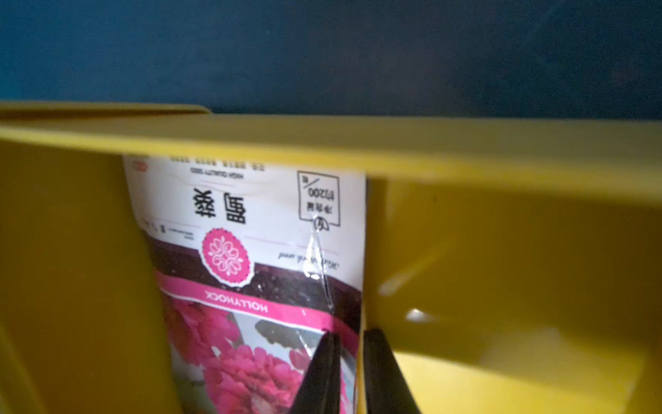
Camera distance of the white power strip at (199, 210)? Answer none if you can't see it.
none

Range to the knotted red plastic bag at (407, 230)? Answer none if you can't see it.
none

depth from camera for the surface at (241, 89)
I'd estimate 102 millimetres.

Locate a seed bag with one point. Answer none if you can't see it.
(255, 243)

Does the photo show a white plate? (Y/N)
N

